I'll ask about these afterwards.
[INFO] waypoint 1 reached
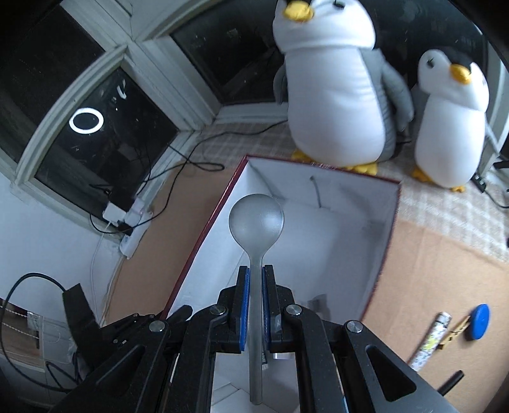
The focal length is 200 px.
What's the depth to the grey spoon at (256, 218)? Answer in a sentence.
Seen from the camera, the grey spoon at (256, 218) lies at a depth of 13.0 cm.
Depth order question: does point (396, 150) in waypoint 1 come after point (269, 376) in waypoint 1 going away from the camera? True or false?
true
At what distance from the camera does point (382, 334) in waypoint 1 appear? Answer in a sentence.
The distance from the camera to point (382, 334) in waypoint 1 is 17.3 cm.
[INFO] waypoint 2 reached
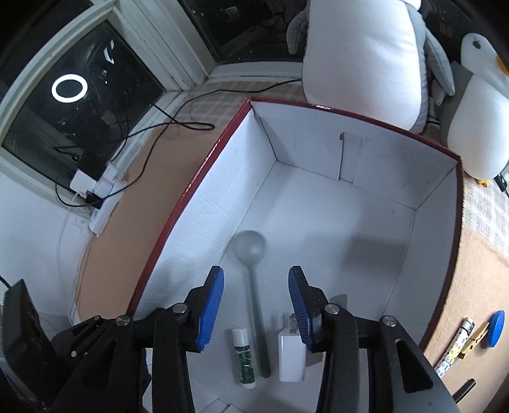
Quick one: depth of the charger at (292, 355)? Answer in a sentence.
Measured from the camera, the charger at (292, 355) is 13.4 cm away.
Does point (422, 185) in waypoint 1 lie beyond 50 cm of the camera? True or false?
false
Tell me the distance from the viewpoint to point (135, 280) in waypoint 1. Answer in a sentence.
The distance from the camera to point (135, 280) in waypoint 1 is 38.9 cm.
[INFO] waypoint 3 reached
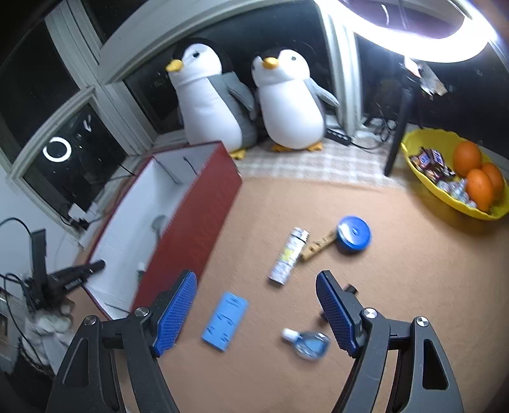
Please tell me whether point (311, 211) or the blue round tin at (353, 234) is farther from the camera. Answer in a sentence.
Comparing point (311, 211) with the blue round tin at (353, 234), the object at greater depth is point (311, 211).
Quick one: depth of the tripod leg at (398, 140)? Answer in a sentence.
From the viewpoint of this photo, the tripod leg at (398, 140) is 23.8 cm away.
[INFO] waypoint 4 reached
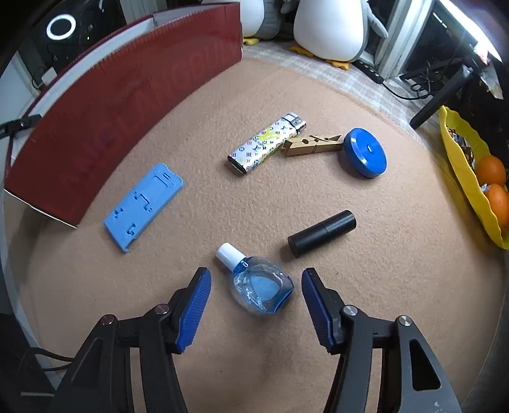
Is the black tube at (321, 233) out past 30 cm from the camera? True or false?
false
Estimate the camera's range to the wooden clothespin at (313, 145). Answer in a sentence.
Seen from the camera, the wooden clothespin at (313, 145) lies at a depth of 15.5 cm.
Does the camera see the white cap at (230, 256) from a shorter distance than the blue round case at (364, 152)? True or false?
true
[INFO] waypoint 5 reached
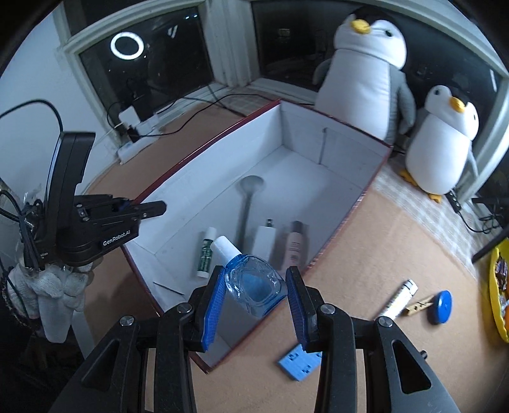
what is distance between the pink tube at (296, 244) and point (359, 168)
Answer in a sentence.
The pink tube at (296, 244) and point (359, 168) are 15.7 cm apart.
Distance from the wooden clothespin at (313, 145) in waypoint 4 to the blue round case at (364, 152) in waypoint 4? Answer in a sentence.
Taking depth into account, the blue round case at (364, 152) in waypoint 4 and the wooden clothespin at (313, 145) in waypoint 4 are 4.8 cm apart.
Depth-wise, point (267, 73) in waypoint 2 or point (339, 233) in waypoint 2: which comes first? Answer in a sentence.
Between point (267, 73) in waypoint 2 and point (339, 233) in waypoint 2, the one more in the foreground is point (339, 233) in waypoint 2.
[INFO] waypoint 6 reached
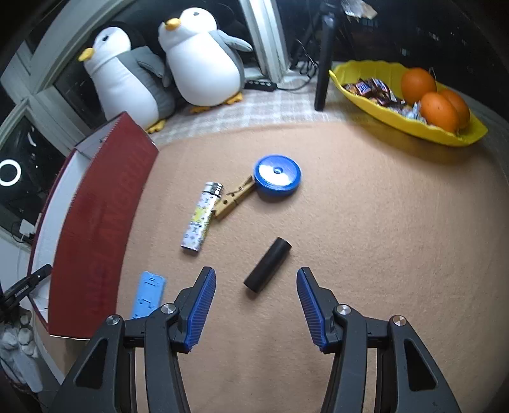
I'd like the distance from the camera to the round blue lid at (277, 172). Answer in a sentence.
From the lens, the round blue lid at (277, 172) is about 19.8 cm away.
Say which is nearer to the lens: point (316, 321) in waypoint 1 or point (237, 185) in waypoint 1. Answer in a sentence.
Of point (237, 185) in waypoint 1 and point (316, 321) in waypoint 1, the one nearer the lens is point (316, 321) in waypoint 1.
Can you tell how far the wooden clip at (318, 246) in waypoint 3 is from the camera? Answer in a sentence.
The camera depth at the wooden clip at (318, 246) in waypoint 3 is 24.7 cm.
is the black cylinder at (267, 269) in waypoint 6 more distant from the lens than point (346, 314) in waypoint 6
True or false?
true
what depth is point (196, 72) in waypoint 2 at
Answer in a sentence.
Point (196, 72) in waypoint 2 is at a depth of 37.4 cm.
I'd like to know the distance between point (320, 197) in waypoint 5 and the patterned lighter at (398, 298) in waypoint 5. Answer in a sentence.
Measured in 3D, the distance from point (320, 197) in waypoint 5 to the patterned lighter at (398, 298) in waypoint 5 is 18.9 cm.
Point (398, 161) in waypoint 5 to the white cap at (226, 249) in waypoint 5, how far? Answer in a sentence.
From point (398, 161) in waypoint 5 to the white cap at (226, 249) in waypoint 5 it is 39.9 cm.
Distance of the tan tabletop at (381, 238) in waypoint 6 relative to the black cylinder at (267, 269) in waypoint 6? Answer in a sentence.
The distance of the black cylinder at (267, 269) in waypoint 6 from the tan tabletop at (381, 238) in waypoint 6 is about 11.3 cm.
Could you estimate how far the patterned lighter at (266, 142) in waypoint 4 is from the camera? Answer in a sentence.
The patterned lighter at (266, 142) in waypoint 4 lies at roughly 15.5 cm from the camera.
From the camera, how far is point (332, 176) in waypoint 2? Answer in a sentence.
The camera depth at point (332, 176) in waypoint 2 is 20.8 cm.
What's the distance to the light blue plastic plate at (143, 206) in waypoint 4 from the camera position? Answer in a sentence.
The camera sees the light blue plastic plate at (143, 206) in waypoint 4 at a depth of 14.2 cm.
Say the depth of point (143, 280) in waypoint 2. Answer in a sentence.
From the lens, point (143, 280) in waypoint 2 is about 13.0 cm away.
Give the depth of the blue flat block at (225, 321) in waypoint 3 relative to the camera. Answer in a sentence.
Measured from the camera, the blue flat block at (225, 321) in waypoint 3 is 23.2 cm away.
